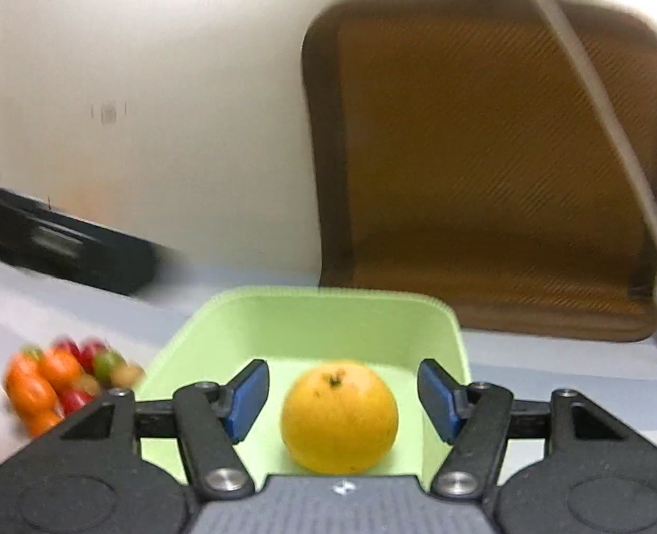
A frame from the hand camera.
Q: How far is pixel column 630, row 28 to the brown mat at column 498, row 169?
A: 7.7 inches B: 3.9 inches
A: A
Q: How far is the tabletop at column 561, row 363 to pixel column 365, row 189?
A: 5.6 inches B: 9.5 inches
A: B
Q: How far is the green basket at column 309, row 316 to pixel column 429, row 94?
A: 34.4 inches B: 4.3 inches C: 17.2 inches D: 8.6 inches
A: D
Q: How far is pixel column 633, row 294 to pixel column 167, row 119?
A: 90.5 inches B: 44.9 inches C: 22.2 inches
A: C
Q: How far is pixel column 376, row 28 to pixel column 35, row 197?
A: 26.7 inches B: 4.7 inches C: 8.4 inches D: 15.0 inches
A: A
